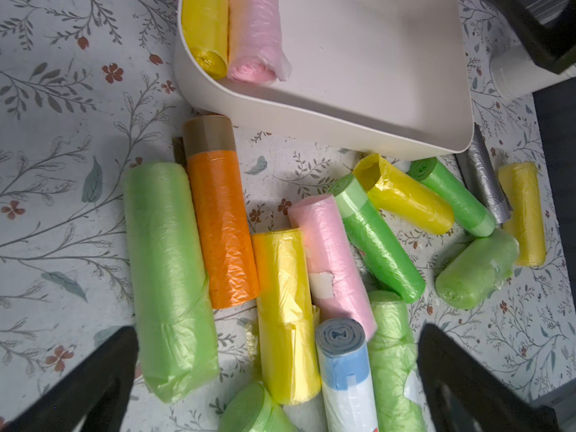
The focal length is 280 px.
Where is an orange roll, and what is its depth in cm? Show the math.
Location: (220, 224)
Opposite edges: (204, 116), (236, 305)
Size in pixels = sqrt((236 - 204)^2 + (305 - 116)^2) = 192 px
Physical size ≈ 14.5 cm
Depth = focal length * physical size / size in pixels = 280 * 14.5 / 192 = 21.1 cm
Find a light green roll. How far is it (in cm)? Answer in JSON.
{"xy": [168, 277], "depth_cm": 19.6}
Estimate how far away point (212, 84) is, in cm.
20.5
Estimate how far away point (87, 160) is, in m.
0.225
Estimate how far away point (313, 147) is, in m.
0.331
